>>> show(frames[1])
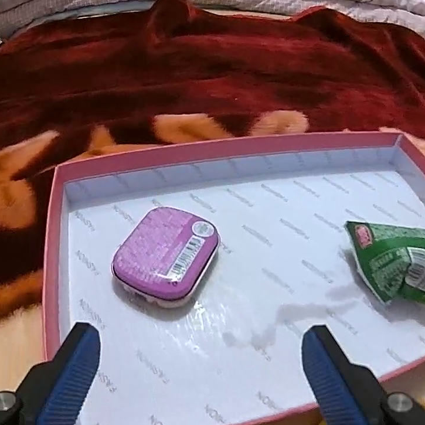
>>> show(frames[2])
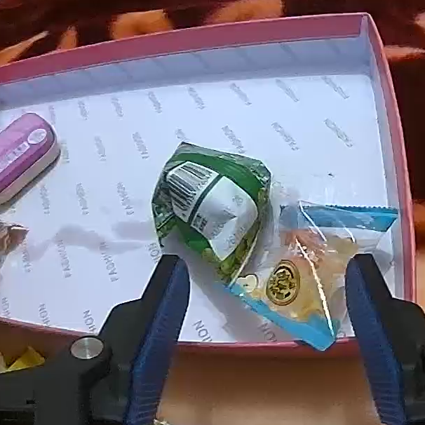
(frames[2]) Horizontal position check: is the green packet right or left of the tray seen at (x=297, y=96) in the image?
Left.
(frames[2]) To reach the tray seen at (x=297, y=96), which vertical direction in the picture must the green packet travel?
Up.
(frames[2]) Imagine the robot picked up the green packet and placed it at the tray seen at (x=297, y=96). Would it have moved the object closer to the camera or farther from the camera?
Farther.
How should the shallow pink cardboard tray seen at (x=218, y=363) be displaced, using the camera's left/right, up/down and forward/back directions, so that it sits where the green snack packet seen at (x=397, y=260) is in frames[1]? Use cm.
Right 10.0 cm / up 5.0 cm / forward 0.5 cm.
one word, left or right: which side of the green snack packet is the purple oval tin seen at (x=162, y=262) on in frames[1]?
Left.
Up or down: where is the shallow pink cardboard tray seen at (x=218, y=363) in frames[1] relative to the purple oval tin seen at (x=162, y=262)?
Down.
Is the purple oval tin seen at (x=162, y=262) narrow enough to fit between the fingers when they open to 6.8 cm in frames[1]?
Yes.
